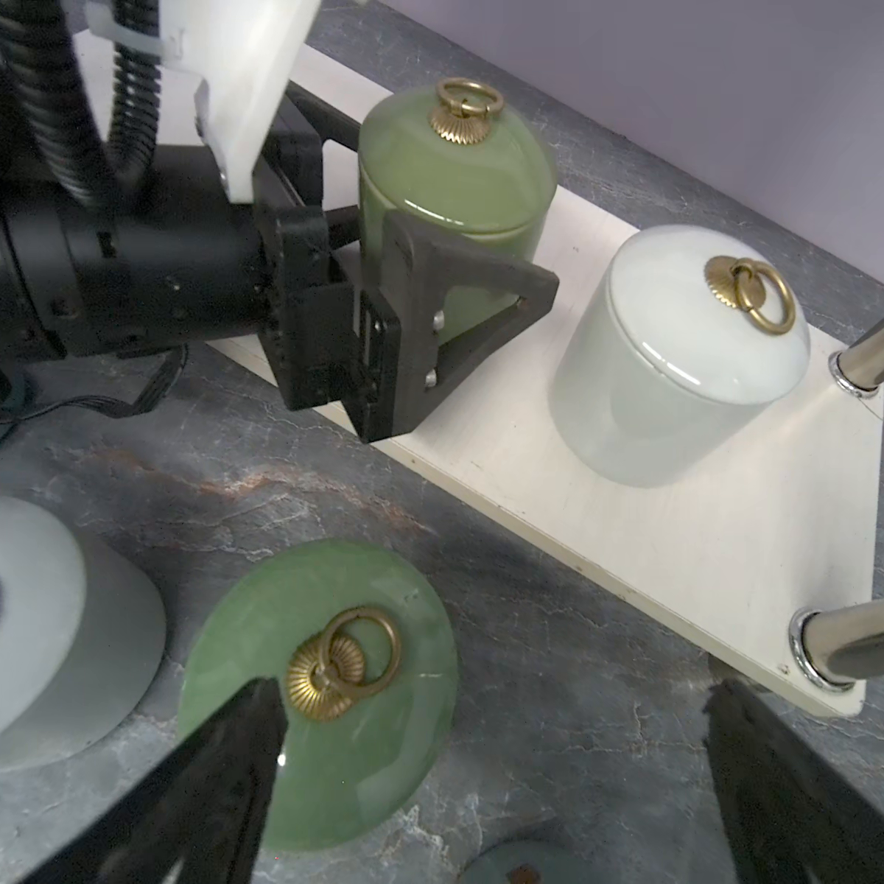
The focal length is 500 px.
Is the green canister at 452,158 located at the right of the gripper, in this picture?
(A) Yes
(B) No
B
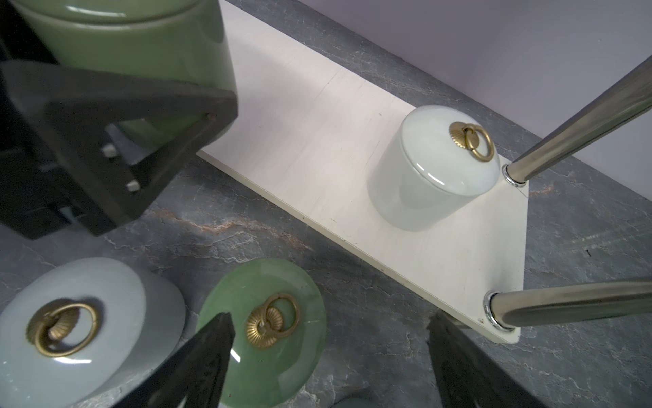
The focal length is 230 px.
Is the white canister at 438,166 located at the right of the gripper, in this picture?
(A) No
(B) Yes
B
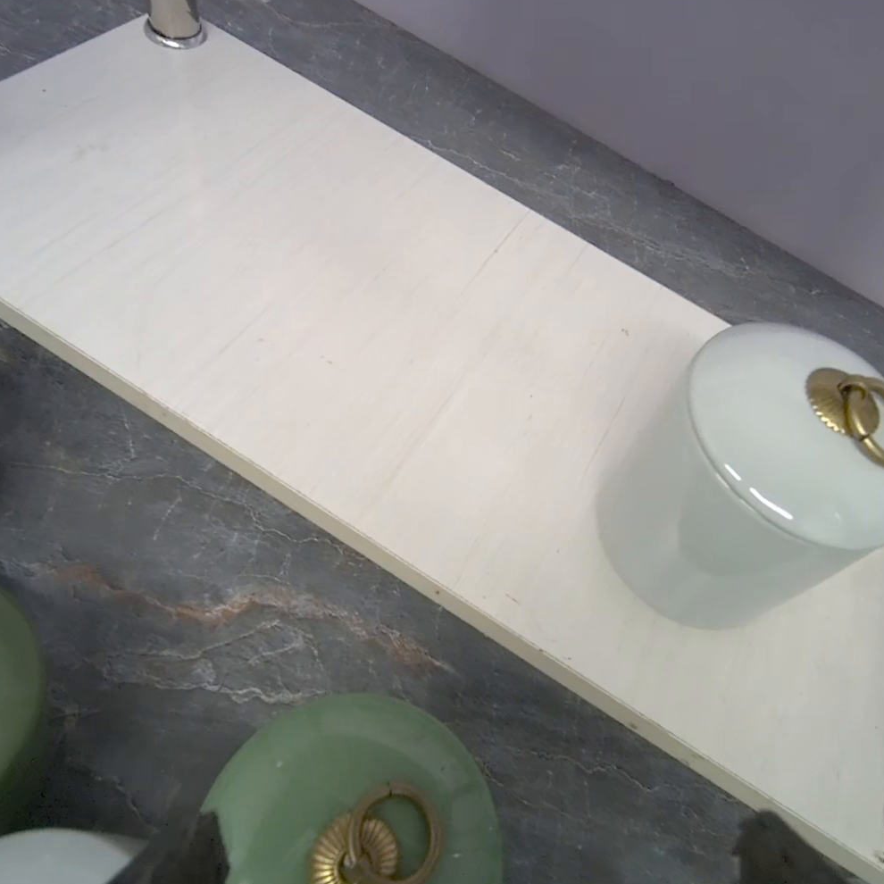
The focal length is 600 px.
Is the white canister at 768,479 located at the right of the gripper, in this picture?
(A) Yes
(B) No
A
